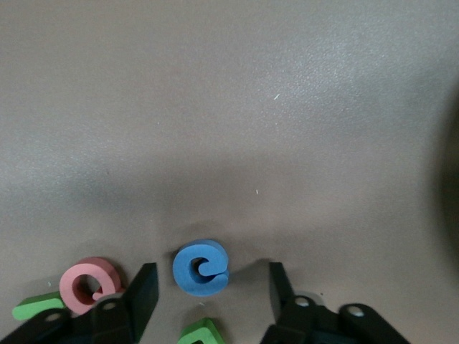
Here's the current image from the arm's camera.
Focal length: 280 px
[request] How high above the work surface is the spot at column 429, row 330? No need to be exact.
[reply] 0 millimeters
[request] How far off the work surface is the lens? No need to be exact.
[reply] 154 millimeters
